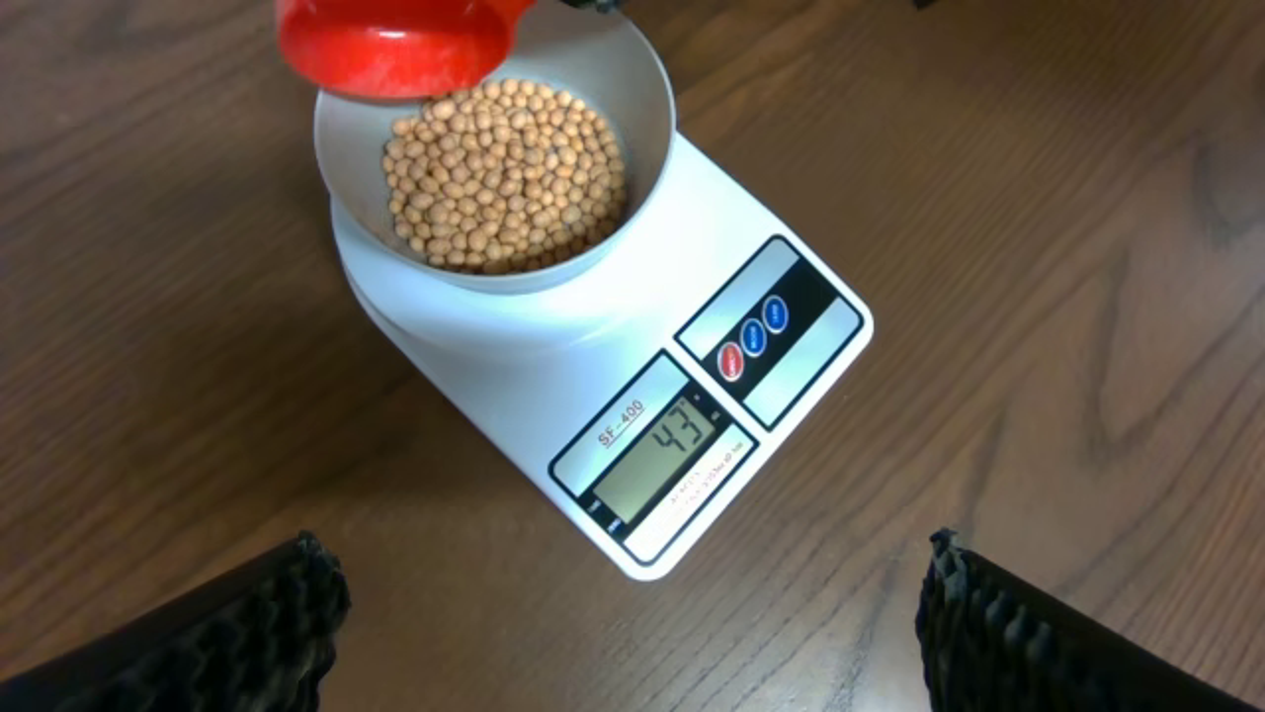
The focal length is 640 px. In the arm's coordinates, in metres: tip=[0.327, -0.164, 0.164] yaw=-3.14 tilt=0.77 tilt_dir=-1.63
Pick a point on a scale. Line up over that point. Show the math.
Scale: at (639, 374)
Where the gripper would land: (609, 568)
Error right in the image ≈ 0.010 m
Error up in the image ≈ 0.074 m
Image right, in the arm's axes = (cos(yaw), sin(yaw)) = (cos(-3.14), sin(-3.14)) = (-1.000, -0.002)
Image up, in the arm's axes = (-sin(yaw), cos(yaw)) = (0.002, -1.000)
Move = error right × image right + error up × image up = 0.010 × (-1.000, -0.002) + 0.074 × (0.002, -1.000) = (-0.010, -0.074) m
Goal = tip + move = (0.327, -0.164) + (-0.010, -0.074) = (0.317, -0.238) m
Distance to move = √((-0.010)² + (-0.074)²) = 0.075 m
Lined up to begin with (within 0.02 m)? 0.075 ≥ 0.02, so no
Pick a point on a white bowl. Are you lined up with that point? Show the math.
White bowl: at (582, 50)
Where the gripper would land: (609, 568)
Error right in the image ≈ -0.016 m
Error up in the image ≈ 0.190 m
Image right, in the arm's axes = (cos(yaw), sin(yaw)) = (cos(-3.14), sin(-3.14)) = (-1.000, -0.002)
Image up, in the arm's axes = (-sin(yaw), cos(yaw)) = (0.002, -1.000)
Move = error right × image right + error up × image up = -0.016 × (-1.000, -0.002) + 0.190 × (0.002, -1.000) = (0.016, -0.190) m
Goal = tip + move = (0.327, -0.164) + (0.016, -0.190) = (0.343, -0.354) m
Distance to move = √(0.016² + (-0.190)²) = 0.191 m
Lined up (within 0.02 m)? 0.191 ≥ 0.02, so no
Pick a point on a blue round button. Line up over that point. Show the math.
Blue round button: at (775, 307)
Where the gripper would land: (609, 568)
Error right in the image ≈ 0.068 m
Error up in the image ≈ 0.106 m
Image right, in the arm's axes = (cos(yaw), sin(yaw)) = (cos(-3.14), sin(-3.14)) = (-1.000, -0.002)
Image up, in the arm's axes = (-sin(yaw), cos(yaw)) = (0.002, -1.000)
Move = error right × image right + error up × image up = 0.068 × (-1.000, -0.002) + 0.106 × (0.002, -1.000) = (-0.068, -0.106) m
Goal = tip + move = (0.327, -0.164) + (-0.068, -0.106) = (0.259, -0.270) m
Distance to move = √((-0.068)² + (-0.106)²) = 0.126 m
Lined up to begin with (within 0.02 m)? 0.126 ≥ 0.02, so no
